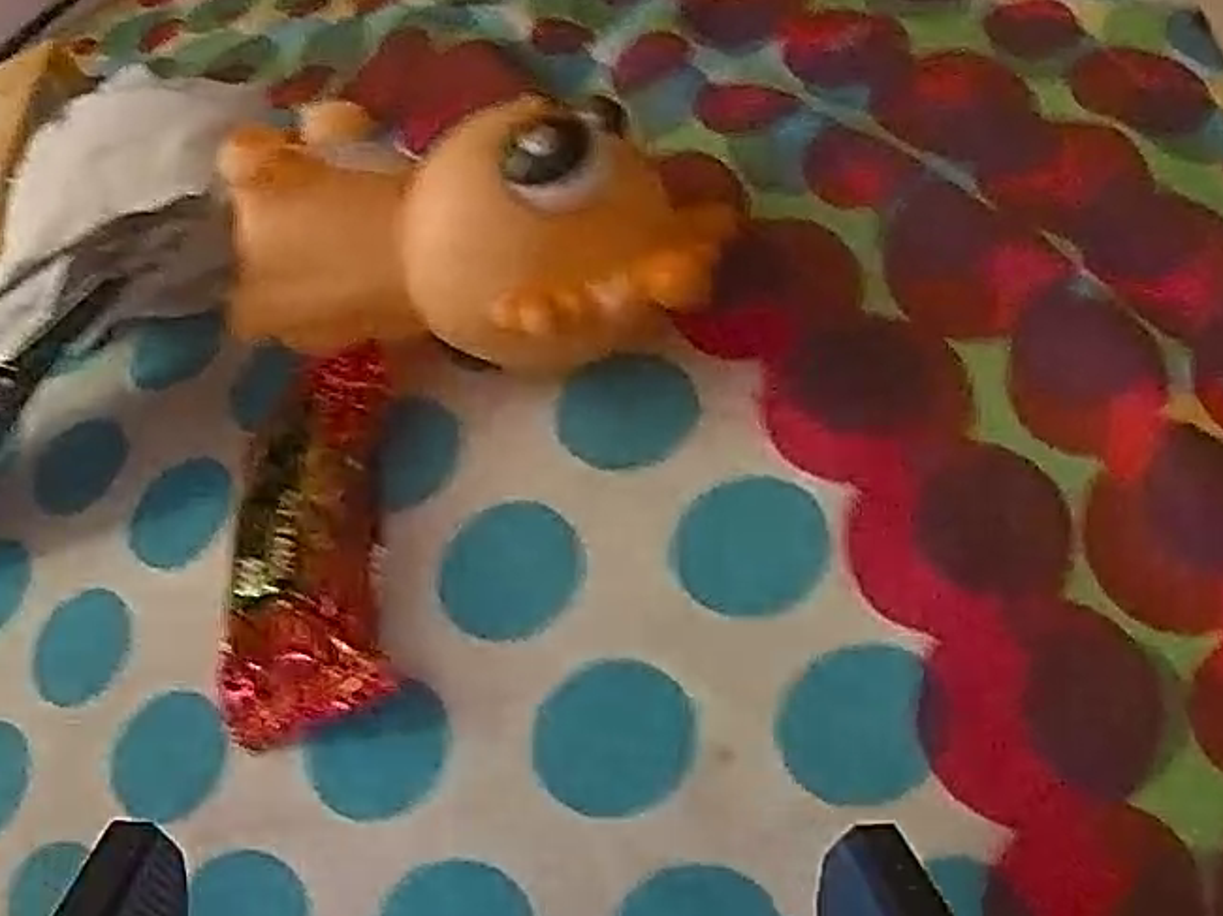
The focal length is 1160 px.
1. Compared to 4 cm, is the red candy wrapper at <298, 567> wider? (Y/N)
N
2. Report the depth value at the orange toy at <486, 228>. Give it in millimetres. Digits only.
167
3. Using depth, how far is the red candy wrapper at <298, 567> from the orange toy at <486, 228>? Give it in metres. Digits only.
0.059
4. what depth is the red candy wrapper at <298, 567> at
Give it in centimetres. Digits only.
17.8
